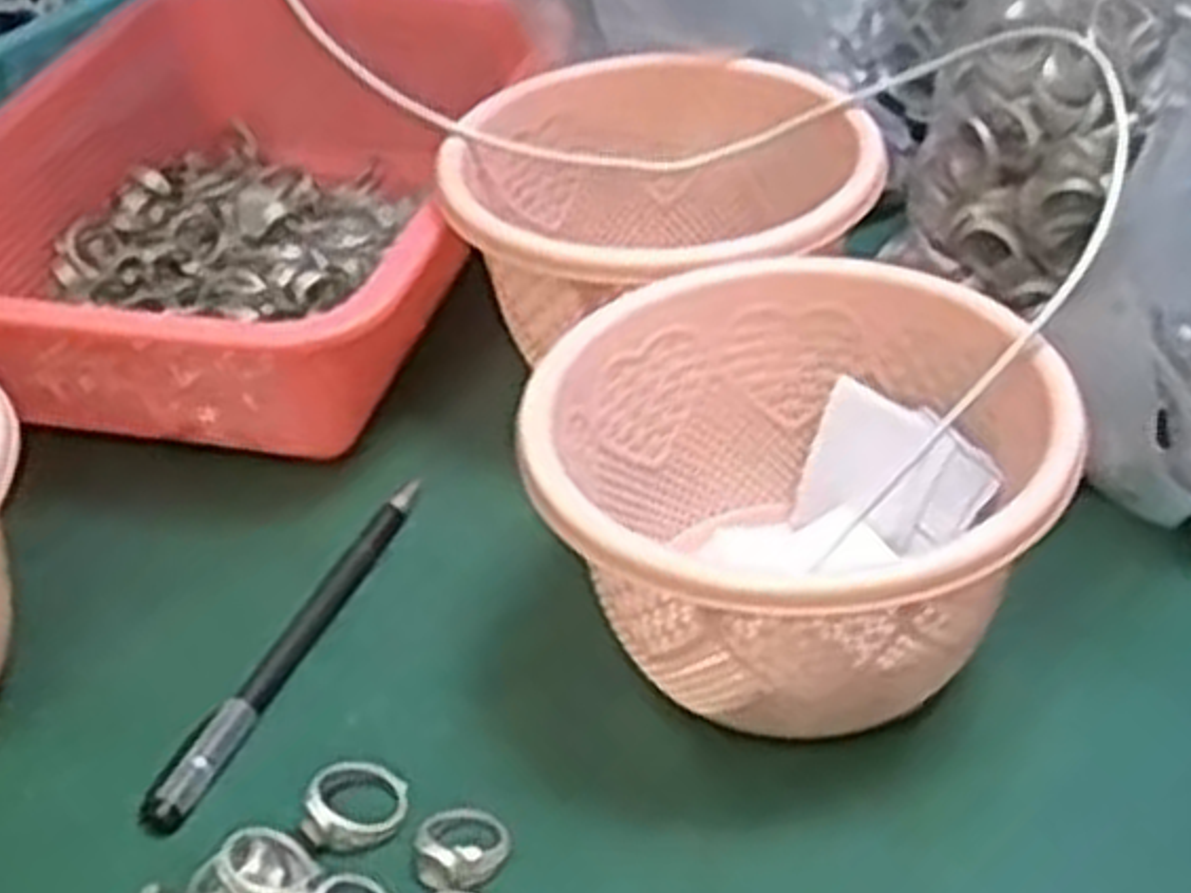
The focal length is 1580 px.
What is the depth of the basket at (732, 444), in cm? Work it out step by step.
Opposite edges: (517, 470), (1084, 470)
Actual span across the view ≈ 16.3 cm
Span in the image = 1084 − 517 = 567 px
Depth = focal length × actual span / span in the image = 1580 × 16.3 / 567 = 45.4 cm
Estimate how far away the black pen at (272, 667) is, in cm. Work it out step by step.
Opposite edges: (416, 483), (146, 832)
Actual span across the view ≈ 13.4 cm
Span in the image = √((416 − 146)² + (832 − 483)²) = 441 px
Depth = focal length × actual span / span in the image = 1580 × 13.4 / 441 = 48.0 cm
